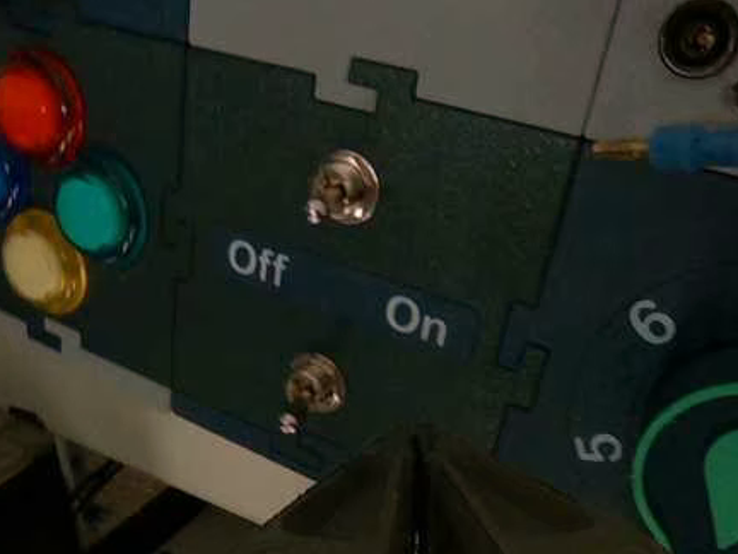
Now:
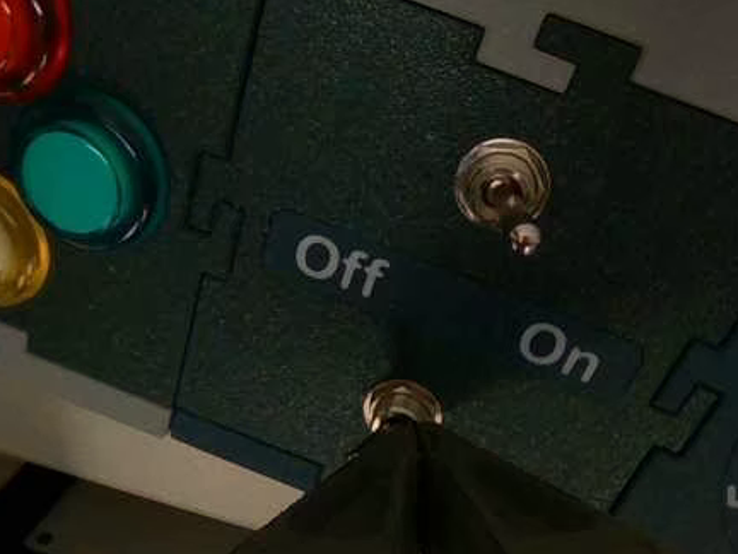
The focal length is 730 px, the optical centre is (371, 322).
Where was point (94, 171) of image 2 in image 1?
[100, 206]
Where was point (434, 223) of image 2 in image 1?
[312, 223]
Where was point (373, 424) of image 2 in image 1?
[294, 392]
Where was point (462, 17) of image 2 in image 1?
[300, 70]
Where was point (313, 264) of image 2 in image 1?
[240, 263]
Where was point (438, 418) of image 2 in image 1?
[342, 385]
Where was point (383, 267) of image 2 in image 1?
[284, 261]
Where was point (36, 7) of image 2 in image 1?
[62, 102]
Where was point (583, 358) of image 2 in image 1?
[434, 324]
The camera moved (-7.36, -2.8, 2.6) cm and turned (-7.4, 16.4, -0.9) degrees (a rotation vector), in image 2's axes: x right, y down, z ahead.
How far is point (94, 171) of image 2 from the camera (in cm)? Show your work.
Match in image 1: (100, 206)
Lens distortion: small
Corrected for the turn = (100, 206) rotated by (7.4, -16.4, 0.9) degrees = (-187, 70)
Shift in x = -187 - 94 = -281 px
Pixels from centre = -187 - 371 = -558 px
Depth = (focal length · move right - pixels from centre · move ahead) / shift = (730 · (-7.36) - (-558) · 2.6) / (-281) = (-5372.8 - (-1450.8)) / (-281) = -3922 / (-281) = 14.0 cm
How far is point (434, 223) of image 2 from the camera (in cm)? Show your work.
Match in image 1: (312, 223)
Lens distortion: small
Corrected for the turn = (312, 223) rotated by (7.4, -16.4, 0.9) degrees = (88, 111)
Shift in x = 88 - 434 = -346 px
Pixels from centre = 88 - 371 = -283 px
Depth = (focal length · move right - pixels from centre · move ahead) / shift = (730 · (-7.36) - (-283) · 2.6) / (-346) = (-5372.8 - (-735.8)) / (-346) = -4637 / (-346) = 13.4 cm
